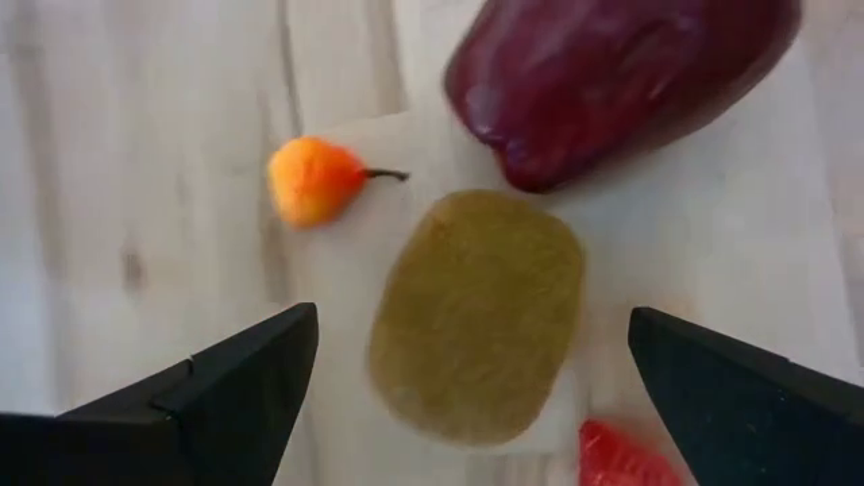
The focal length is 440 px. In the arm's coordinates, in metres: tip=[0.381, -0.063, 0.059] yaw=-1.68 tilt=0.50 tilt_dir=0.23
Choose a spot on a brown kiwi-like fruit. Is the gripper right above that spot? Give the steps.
Brown kiwi-like fruit: pixel (475, 313)
Spot straight below the gripper: (477, 322)
Gap right in the picture ≈ 0.000 m
Gap up in the picture ≈ 0.002 m
Picture right, in the arm's axes = (cos(yaw), sin(yaw)) = (cos(-1.68), sin(-1.68)) = (-0.109, -0.994)
Picture up, in the arm's axes = (-sin(yaw), cos(yaw)) = (0.994, -0.109)
Move = gap right * picture right + gap up * picture up = 0.000 * (-0.109, -0.994) + 0.002 * (0.994, -0.109) = (0.002, 0.000) m
Target = tip + move = (0.381, -0.063) + (0.002, 0.000) = (0.383, -0.063) m
Length of the move = sqrt(0.002^2 + 0.000^2) = 0.002 m
Lined up (within 0.02 m)? 0.002 < 0.02, so yes
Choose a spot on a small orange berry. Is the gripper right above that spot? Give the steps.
Small orange berry: pixel (313, 178)
Spot straight below the gripper: (477, 322)
Gap right in the picture ≈ -0.054 m
Gap up in the picture ≈ 0.045 m
Picture right, in the arm's axes = (cos(yaw), sin(yaw)) = (cos(-1.68), sin(-1.68)) = (-0.109, -0.994)
Picture up, in the arm's axes = (-sin(yaw), cos(yaw)) = (0.994, -0.109)
Move = gap right * picture right + gap up * picture up = -0.054 * (-0.109, -0.994) + 0.045 * (0.994, -0.109) = (0.051, 0.049) m
Target = tip + move = (0.381, -0.063) + (0.051, 0.049) = (0.432, -0.014) m
Length of the move = sqrt(0.051^2 + 0.049^2) = 0.071 m
Lined up (within 0.02 m)? 0.071 >= 0.02, so no
